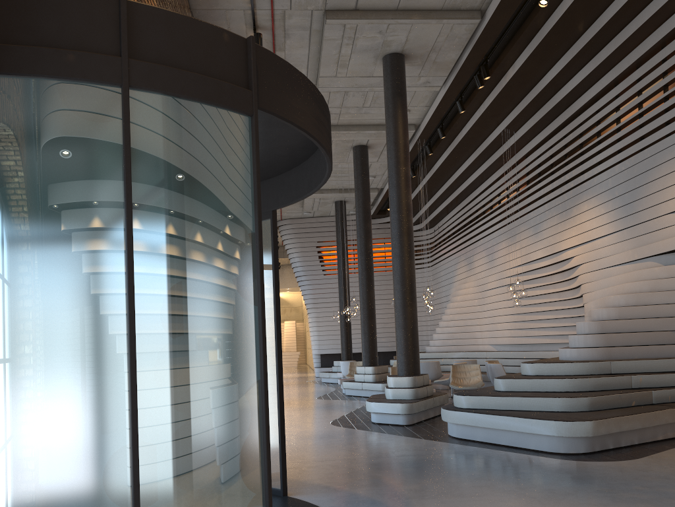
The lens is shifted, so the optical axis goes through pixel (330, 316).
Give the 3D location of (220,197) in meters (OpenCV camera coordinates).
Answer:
(-0.50, -0.54, 2.65)

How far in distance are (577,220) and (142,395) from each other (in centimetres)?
993

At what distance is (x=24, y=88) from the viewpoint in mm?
2313

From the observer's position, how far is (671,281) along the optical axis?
25.9ft

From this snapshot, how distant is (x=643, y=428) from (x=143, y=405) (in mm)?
6072

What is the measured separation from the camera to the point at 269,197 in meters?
5.03

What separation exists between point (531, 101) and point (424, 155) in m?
4.63

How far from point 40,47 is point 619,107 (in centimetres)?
939

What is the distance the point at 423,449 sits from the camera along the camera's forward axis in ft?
22.2

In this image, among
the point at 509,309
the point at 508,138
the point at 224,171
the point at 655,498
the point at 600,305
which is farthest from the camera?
the point at 509,309

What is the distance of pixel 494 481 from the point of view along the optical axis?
514 centimetres

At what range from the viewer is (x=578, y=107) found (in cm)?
1025

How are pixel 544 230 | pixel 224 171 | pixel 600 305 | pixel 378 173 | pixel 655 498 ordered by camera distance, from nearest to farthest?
1. pixel 224 171
2. pixel 655 498
3. pixel 600 305
4. pixel 544 230
5. pixel 378 173

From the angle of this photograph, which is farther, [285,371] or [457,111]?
[285,371]

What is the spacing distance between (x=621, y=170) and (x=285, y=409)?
7318mm

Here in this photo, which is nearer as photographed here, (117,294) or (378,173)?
(117,294)

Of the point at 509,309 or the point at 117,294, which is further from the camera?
the point at 509,309

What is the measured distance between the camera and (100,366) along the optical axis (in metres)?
2.34

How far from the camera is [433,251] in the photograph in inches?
845

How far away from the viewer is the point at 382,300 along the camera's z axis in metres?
22.1

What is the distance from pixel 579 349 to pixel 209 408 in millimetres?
6587

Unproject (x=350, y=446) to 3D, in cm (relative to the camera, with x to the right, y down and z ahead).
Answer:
(24, 161, 718)

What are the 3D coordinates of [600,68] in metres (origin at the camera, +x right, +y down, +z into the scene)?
(4.24, -3.89, 9.15)
